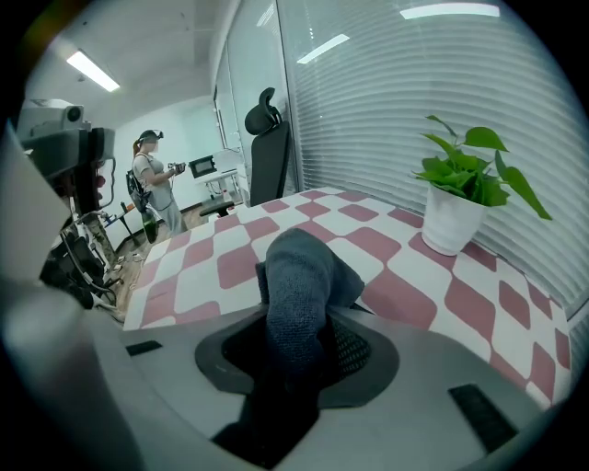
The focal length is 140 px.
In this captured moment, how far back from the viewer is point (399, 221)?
0.254m

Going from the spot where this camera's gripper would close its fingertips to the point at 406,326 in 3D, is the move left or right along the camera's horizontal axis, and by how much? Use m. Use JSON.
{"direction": "right", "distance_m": 0.068}

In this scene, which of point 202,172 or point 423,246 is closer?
point 423,246

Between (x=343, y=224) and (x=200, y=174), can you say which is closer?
(x=343, y=224)

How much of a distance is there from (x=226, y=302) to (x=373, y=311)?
0.543ft

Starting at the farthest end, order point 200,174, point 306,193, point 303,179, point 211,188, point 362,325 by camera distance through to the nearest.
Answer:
point 211,188 > point 200,174 > point 303,179 > point 306,193 > point 362,325

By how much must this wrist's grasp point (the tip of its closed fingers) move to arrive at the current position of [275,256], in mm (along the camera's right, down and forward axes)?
(-9, -37, 0)

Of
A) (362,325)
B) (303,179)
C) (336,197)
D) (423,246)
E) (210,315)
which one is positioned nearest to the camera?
(362,325)

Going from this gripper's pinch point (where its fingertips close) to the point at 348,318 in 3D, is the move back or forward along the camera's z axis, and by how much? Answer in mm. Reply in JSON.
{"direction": "back", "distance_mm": 31}

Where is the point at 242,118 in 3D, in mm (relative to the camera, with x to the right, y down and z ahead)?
(-506, -1105, 1030)

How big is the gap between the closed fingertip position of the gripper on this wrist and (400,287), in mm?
135

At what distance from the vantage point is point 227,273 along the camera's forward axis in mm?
188

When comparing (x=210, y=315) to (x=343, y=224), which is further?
(x=343, y=224)

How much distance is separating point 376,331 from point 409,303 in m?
0.105

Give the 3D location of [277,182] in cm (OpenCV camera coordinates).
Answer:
(-7.6, -21.3, 53.7)

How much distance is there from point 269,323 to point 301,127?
711mm

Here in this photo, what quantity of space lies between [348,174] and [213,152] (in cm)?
350.1

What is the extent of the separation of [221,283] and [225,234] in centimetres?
14.2

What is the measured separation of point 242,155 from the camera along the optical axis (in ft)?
4.614

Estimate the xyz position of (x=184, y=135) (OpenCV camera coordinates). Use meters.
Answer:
(-2.513, -2.243, 2.206)

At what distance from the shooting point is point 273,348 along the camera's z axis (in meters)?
0.075

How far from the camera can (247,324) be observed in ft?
0.230

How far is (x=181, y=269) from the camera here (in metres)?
0.198

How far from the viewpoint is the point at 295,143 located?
595mm

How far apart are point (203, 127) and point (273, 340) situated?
12.941 feet

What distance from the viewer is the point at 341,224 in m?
0.265

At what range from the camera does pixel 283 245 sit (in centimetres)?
11.2
